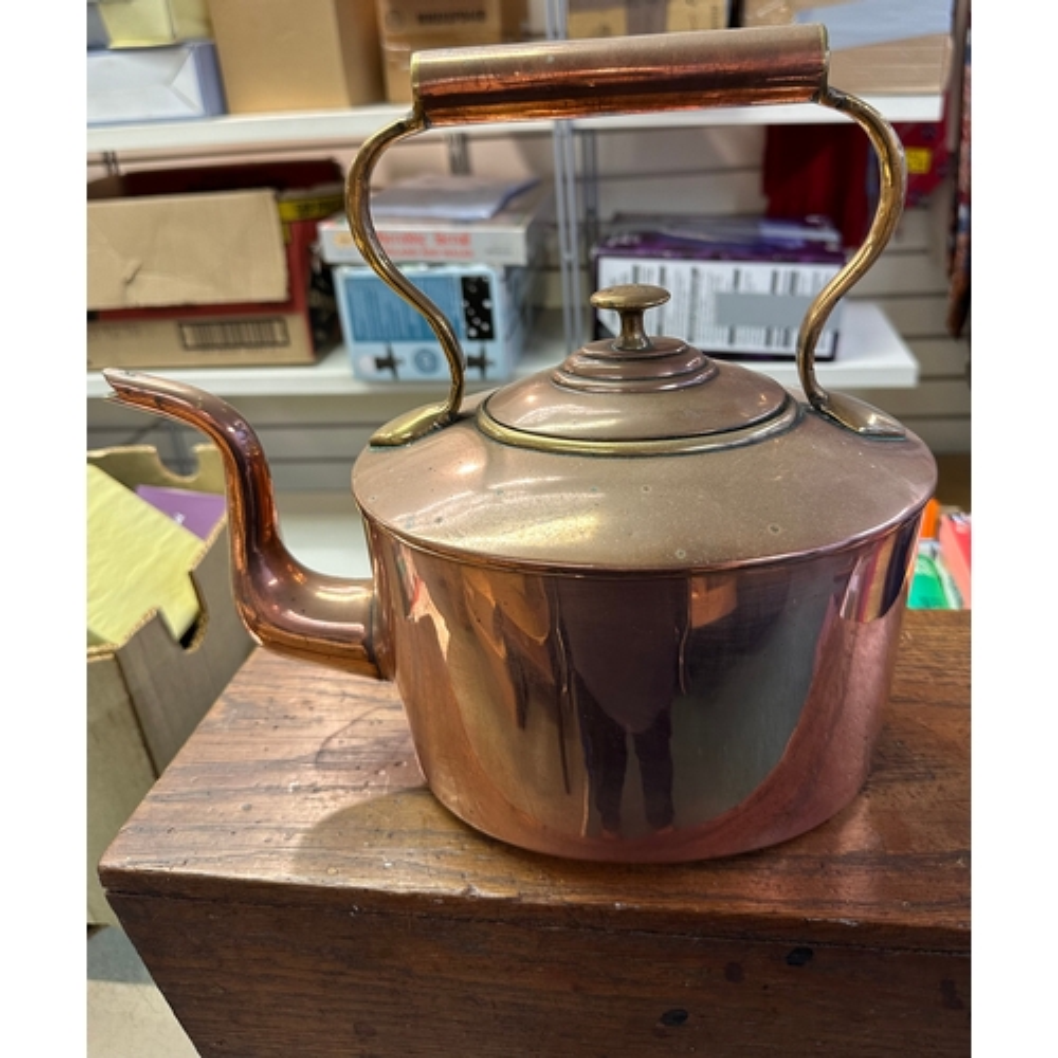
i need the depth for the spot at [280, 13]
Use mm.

912mm

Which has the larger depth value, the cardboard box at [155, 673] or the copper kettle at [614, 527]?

The cardboard box

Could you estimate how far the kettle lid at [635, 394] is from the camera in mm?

497mm

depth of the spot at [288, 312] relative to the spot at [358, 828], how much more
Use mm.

482mm

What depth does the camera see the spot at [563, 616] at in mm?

459mm

